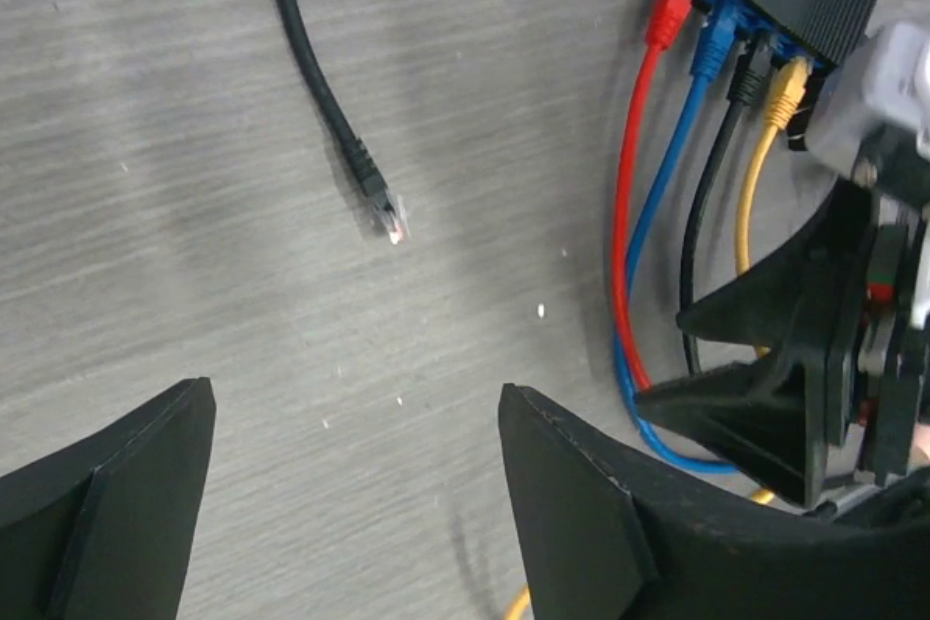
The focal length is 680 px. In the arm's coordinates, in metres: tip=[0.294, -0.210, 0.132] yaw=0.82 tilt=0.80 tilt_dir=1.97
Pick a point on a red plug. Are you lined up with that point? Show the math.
Red plug: pixel (670, 13)
Spot straight below the gripper: (234, 312)
Error right in the picture ≈ 0.192 m
Error up in the picture ≈ 0.126 m
Picture right, in the arm's axes = (cos(yaw), sin(yaw)) = (cos(0.82), sin(0.82)) = (0.682, 0.731)
Picture up, in the arm's axes = (-sin(yaw), cos(yaw)) = (-0.731, 0.682)
Move = error right · picture right + error up · picture up = 0.192 · (0.682, 0.731) + 0.126 · (-0.731, 0.682) = (0.039, 0.226) m
Goal = tip + move = (0.294, -0.210) + (0.039, 0.226) = (0.333, 0.016) m
Distance to move = √(0.039² + 0.226²) = 0.229 m
Lined up (within 0.02 m)? 0.229 ≥ 0.02, so no
